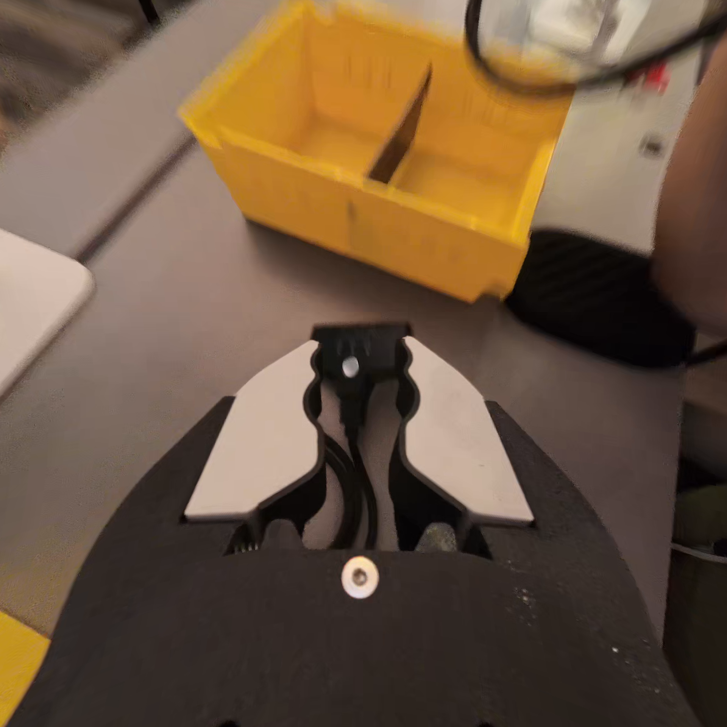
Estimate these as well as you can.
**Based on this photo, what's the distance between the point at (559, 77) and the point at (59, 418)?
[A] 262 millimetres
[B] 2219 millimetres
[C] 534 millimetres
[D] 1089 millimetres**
C

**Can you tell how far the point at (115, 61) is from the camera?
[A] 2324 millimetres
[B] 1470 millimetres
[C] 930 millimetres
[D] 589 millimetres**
B

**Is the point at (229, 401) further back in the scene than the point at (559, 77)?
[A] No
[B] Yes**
A

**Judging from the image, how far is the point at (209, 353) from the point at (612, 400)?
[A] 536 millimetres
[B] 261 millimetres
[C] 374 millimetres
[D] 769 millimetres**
C

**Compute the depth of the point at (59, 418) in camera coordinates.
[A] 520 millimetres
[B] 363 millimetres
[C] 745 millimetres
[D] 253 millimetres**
D

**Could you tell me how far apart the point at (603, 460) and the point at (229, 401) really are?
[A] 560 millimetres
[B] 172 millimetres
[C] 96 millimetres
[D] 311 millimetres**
D

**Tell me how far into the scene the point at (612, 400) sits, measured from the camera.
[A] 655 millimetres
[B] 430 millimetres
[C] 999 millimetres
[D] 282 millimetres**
D

